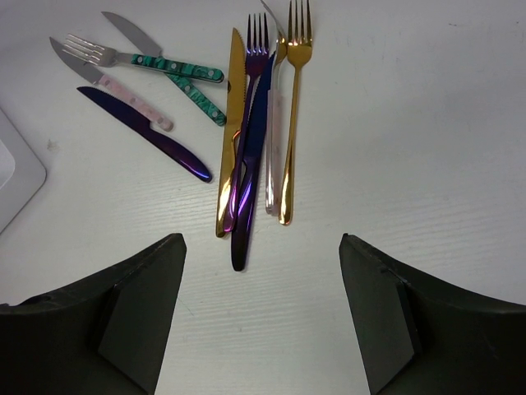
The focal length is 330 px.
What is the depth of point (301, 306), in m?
0.265
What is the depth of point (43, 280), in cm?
34.2
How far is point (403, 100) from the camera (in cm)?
27.4
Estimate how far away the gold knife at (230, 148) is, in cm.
33.2
